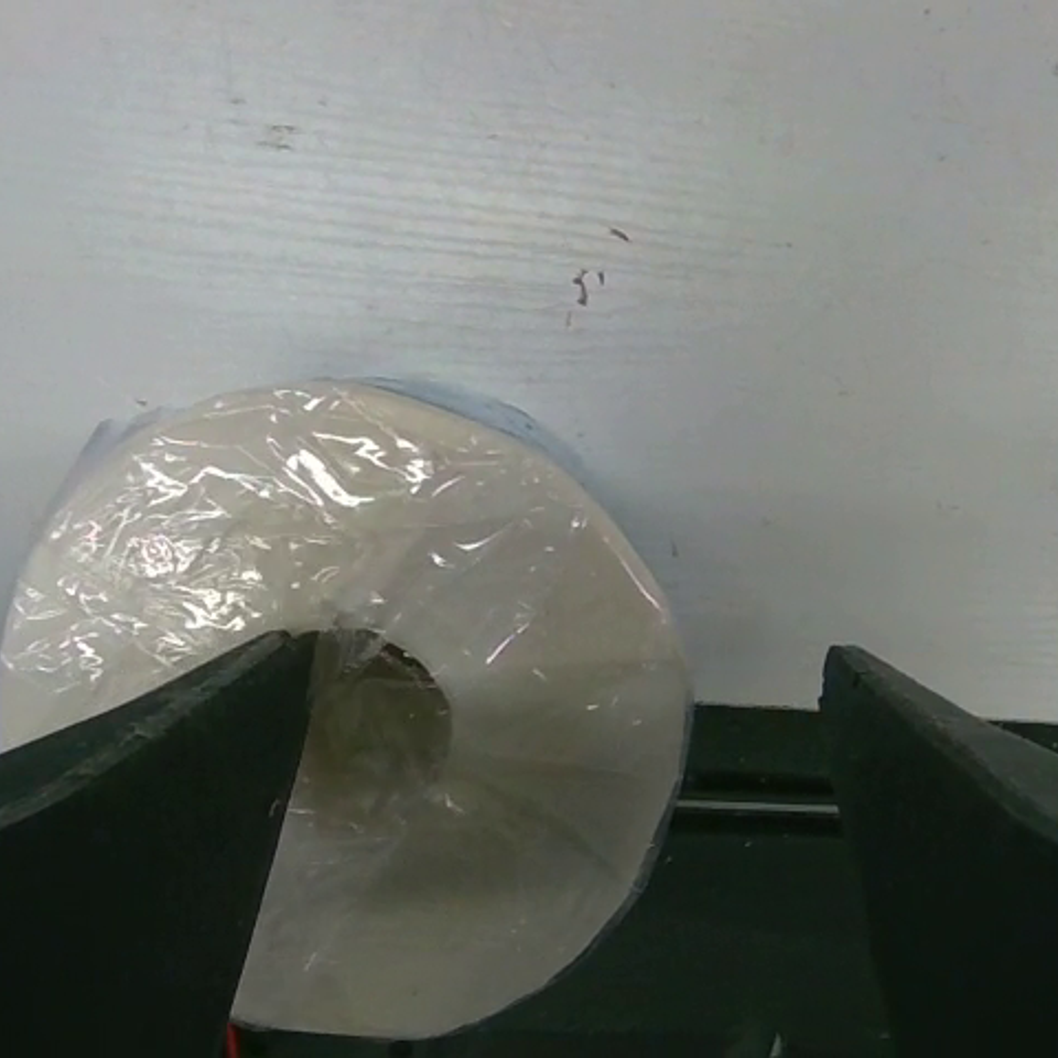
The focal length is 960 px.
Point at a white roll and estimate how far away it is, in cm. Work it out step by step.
Location: (314, 508)
Endpoints: (125, 437), (584, 946)
Size in the image = sqrt((584 - 125)^2 + (946 - 437)^2) = 685 px
Real size: about 11.1 cm
Depth = focal length * real size / size in the image = 960 * 11.1 / 685 = 15.6 cm
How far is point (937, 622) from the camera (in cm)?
26.4
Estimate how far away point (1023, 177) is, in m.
0.245
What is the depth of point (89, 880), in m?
0.085
